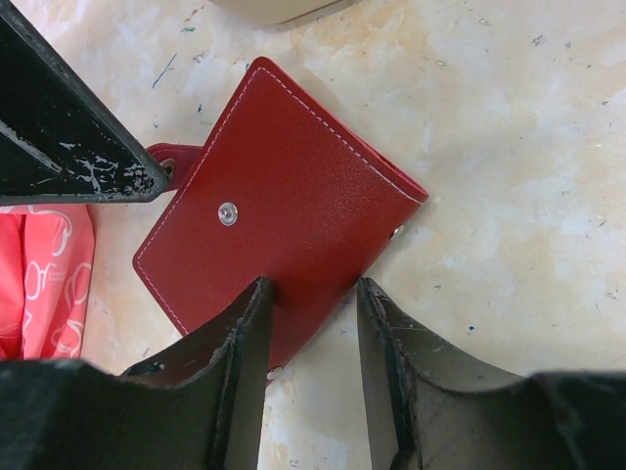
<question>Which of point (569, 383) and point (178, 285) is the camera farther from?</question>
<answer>Farther: point (178, 285)</answer>
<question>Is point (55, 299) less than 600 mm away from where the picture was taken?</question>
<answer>yes</answer>
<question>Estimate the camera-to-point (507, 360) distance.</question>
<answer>I'd estimate 130 mm.</answer>
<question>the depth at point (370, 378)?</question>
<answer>It's roughly 114 mm from the lens.</answer>
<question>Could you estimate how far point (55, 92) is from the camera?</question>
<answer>122 mm, roughly.</answer>
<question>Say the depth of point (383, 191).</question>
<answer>Somewhere near 133 mm.</answer>
